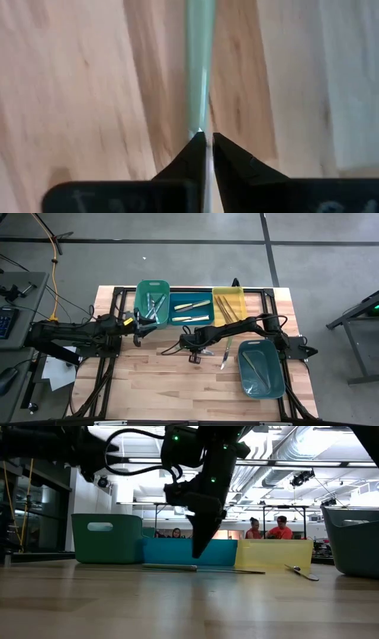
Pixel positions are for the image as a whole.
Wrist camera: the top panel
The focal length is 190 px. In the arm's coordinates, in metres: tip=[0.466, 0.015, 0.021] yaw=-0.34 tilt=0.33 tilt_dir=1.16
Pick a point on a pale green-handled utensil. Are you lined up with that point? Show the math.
Pale green-handled utensil: pixel (198, 65)
Where the gripper would land: (208, 131)
Offset right in the image ≈ -0.006 m
Offset up in the image ≈ 0.044 m
Image right, in the arm's axes = (cos(yaw), sin(yaw)) = (cos(-0.34), sin(-0.34)) = (0.943, -0.333)
Image up, in the arm's axes = (-sin(yaw), cos(yaw)) = (0.333, 0.943)
Move = offset right * image right + offset up * image up = -0.006 * (0.943, -0.333) + 0.044 * (0.333, 0.943) = (0.009, 0.043) m
Target = tip + move = (0.466, 0.015) + (0.009, 0.043) = (0.475, 0.058) m
Distance to move = sqrt(0.009^2 + 0.043^2) = 0.044 m
Lined up (within 0.02 m)? 0.044 >= 0.02, so no
